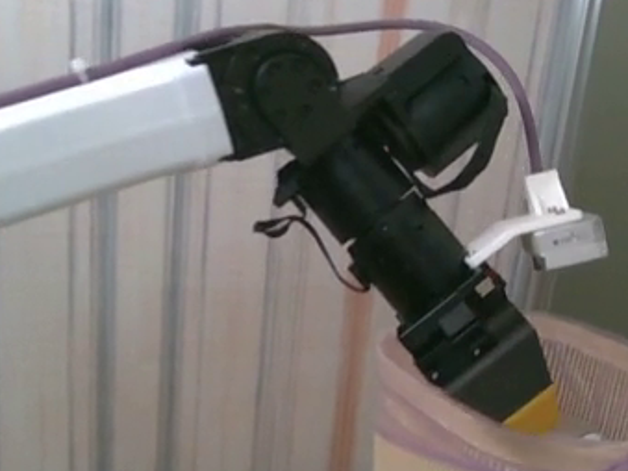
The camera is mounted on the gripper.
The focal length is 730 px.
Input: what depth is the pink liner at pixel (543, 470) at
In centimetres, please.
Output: approximately 47.4 centimetres
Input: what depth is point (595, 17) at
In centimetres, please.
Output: approximately 87.0 centimetres
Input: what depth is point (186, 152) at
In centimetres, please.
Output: approximately 38.0 centimetres
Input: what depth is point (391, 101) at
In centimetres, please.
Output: approximately 40.8 centimetres
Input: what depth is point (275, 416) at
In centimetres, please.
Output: approximately 89.1 centimetres
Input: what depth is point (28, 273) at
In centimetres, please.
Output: approximately 74.5 centimetres
